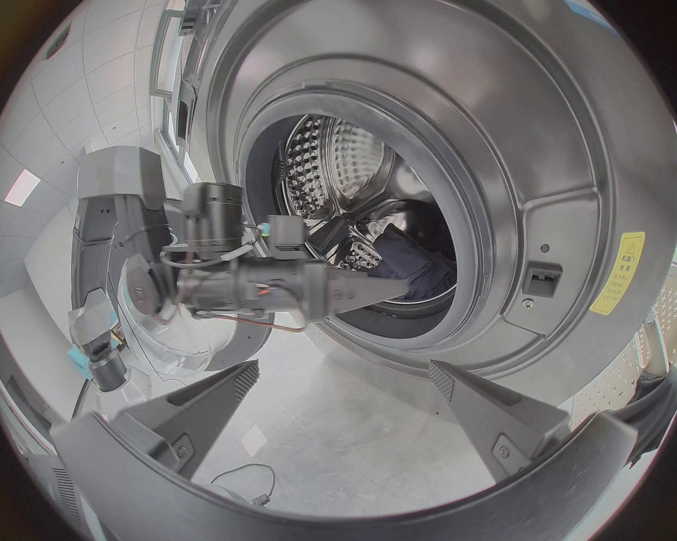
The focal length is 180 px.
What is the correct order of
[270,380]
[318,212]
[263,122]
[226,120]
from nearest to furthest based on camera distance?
[263,122]
[226,120]
[318,212]
[270,380]

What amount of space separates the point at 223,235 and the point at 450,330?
8.41 inches

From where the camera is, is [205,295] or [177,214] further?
[177,214]

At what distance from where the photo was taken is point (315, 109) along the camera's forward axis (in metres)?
0.093

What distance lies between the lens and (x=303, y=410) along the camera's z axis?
48.7 cm

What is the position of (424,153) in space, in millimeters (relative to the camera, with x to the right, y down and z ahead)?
(44, -60, 78)

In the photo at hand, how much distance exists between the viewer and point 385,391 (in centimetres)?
43.4

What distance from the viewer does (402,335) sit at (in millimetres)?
223

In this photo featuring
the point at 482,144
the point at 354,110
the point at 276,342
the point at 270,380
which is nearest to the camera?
the point at 482,144

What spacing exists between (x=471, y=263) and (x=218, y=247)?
187 mm

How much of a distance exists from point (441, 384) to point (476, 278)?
0.227 ft

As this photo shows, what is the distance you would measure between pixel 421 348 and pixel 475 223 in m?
0.165

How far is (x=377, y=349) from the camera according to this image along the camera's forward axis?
0.285 meters

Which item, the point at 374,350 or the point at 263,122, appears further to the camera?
the point at 374,350

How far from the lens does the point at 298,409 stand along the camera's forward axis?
19.41 inches

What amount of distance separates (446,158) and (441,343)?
0.169 m

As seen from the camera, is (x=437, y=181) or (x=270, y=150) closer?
(x=437, y=181)

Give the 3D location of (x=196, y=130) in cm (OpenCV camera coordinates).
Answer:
(-21.8, -21.4, 19.1)

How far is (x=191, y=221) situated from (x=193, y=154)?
0.275 meters

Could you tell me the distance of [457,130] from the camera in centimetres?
6.3

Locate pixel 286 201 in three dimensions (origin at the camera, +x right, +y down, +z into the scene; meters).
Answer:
(-0.093, -0.123, 0.309)

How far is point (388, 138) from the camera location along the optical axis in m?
0.083

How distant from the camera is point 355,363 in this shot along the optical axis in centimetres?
41.8
